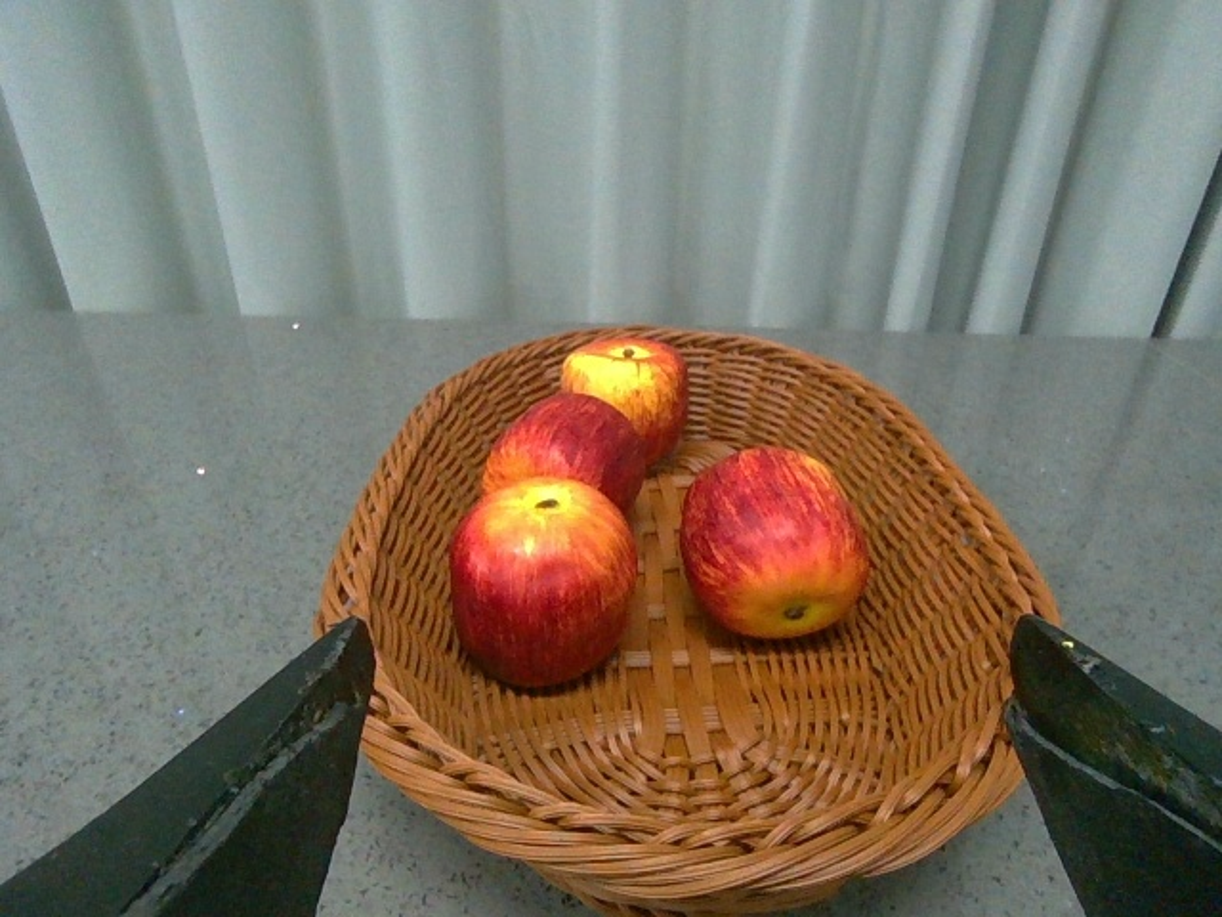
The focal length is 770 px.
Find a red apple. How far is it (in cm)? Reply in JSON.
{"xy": [774, 553], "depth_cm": 26.7}
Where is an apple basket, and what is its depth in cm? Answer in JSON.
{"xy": [718, 772], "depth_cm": 24.8}
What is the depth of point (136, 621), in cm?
32.4
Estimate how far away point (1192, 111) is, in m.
0.564
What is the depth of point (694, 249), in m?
0.671
